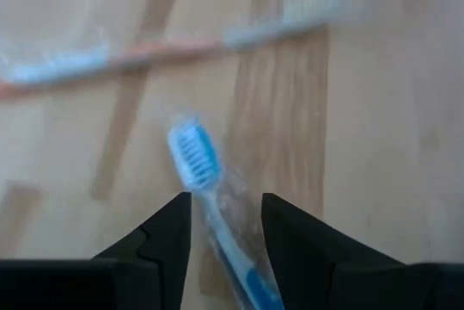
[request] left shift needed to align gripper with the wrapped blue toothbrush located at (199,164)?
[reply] yes
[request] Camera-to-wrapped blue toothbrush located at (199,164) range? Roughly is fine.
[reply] From the viewpoint of this photo, the wrapped blue toothbrush located at (199,164) is 12 cm away.
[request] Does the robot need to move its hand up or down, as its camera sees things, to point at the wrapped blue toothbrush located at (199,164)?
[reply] To line up on the wrapped blue toothbrush located at (199,164), the camera view shows the gripper should go up.
